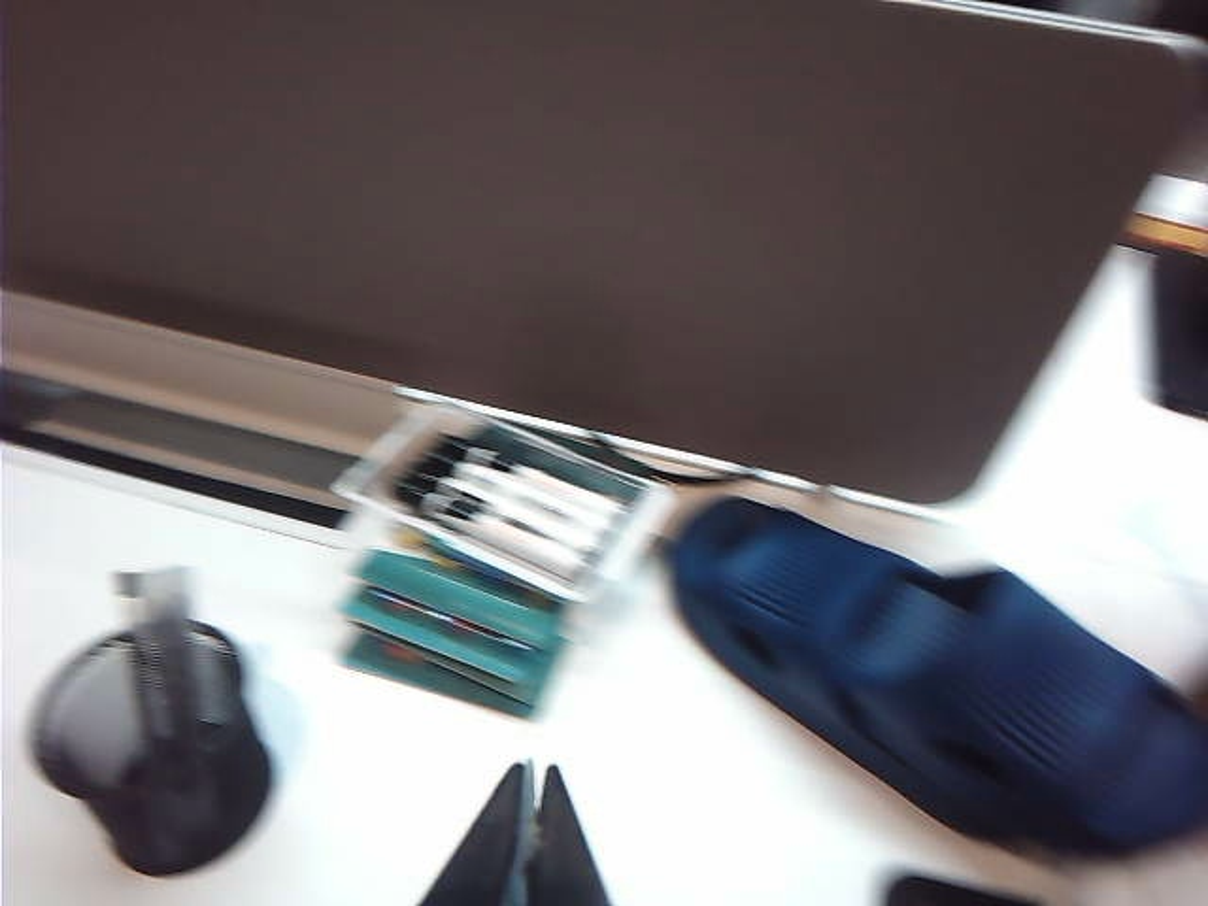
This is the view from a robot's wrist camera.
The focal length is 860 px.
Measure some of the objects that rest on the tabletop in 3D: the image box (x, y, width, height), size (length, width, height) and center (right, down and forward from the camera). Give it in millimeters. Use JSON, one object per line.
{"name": "black mesh cup", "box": [32, 619, 238, 257], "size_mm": [85, 76, 102], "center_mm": [-213, 148, 426]}

